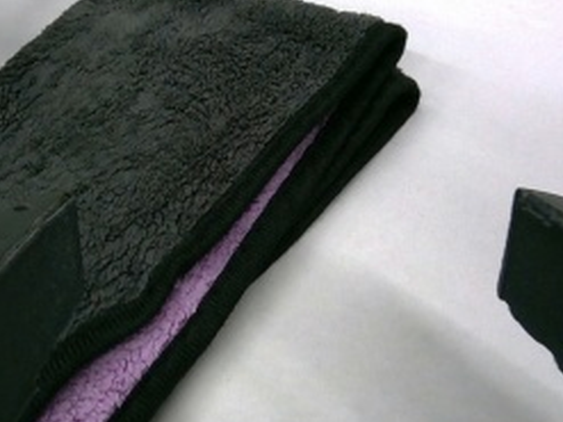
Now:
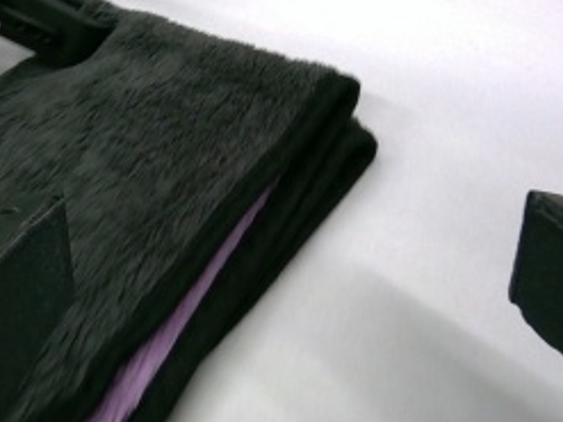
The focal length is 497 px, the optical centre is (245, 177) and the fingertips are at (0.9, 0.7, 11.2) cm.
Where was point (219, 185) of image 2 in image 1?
[270, 123]
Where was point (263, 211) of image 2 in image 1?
[313, 144]
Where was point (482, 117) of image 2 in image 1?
[521, 73]
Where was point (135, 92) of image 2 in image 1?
[187, 41]
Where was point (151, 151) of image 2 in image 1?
[205, 92]
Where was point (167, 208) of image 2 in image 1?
[221, 142]
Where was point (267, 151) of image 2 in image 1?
[317, 91]
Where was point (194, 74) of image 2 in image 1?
[244, 26]
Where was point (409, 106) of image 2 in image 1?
[450, 61]
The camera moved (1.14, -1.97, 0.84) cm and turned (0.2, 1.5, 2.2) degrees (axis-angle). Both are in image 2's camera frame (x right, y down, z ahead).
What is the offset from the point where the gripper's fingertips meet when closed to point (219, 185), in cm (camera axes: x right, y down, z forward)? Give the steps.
In image 1: (270, 123)
Lens distortion: small
Without the rotation = (270, 123) rotated by (-0.2, -1.5, -2.2) degrees = (255, 124)
Parallax in y = 124 - 185 = -61 px
Pixels from centre = 124 - 177 = -53 px
Depth = (focal length * move down - pixels from centre * move ahead) / parallax = (497 * (-1.97) - (-53) * 0.84) / (-61) = (-979.09 - (-44.52)) / (-61) = -934.57 / (-61) = 15.3 cm
Right of the camera = (x - centre x) * depth / focal length = (219 - 245) * 15.3 / 497 = -0.8 cm
Down from the camera = (y - centre y) * depth / focal length = (185 - 177) * 15.3 / 497 = 0.2 cm
From the fingertips = (right, down, depth) - fingertips = (-0.8, 0.2, 15.3) - (0.9, 0.7, 11.2) = (-1.7, -0.5, 4.1) cm
Between the fingers? no
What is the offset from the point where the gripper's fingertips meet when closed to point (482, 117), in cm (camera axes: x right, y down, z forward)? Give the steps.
In image 1: (521, 73)
Lens distortion: small
Without the rotation = (521, 73) rotated by (-0.2, -1.5, -2.2) degrees = (500, 66)
Parallax in y = 66 - 117 = -51 px
Pixels from centre = 66 - 177 = -111 px
Depth = (focal length * move down - pixels from centre * move ahead) / parallax = (497 * (-1.97) - (-111) * 0.84) / (-51) = (-979.09 - (-93.24)) / (-51) = -885.85 / (-51) = 17.4 cm
Right of the camera = (x - centre x) * depth / focal length = (482 - 245) * 17.4 / 497 = 8.3 cm
Down from the camera = (y - centre y) * depth / focal length = (117 - 177) * 17.4 / 497 = -2.1 cm
From the fingertips = (right, down, depth) - fingertips = (8.3, -2.1, 17.4) - (0.9, 0.7, 11.2) = (7.4, -2.8, 6.2) cm
Between the fingers? no
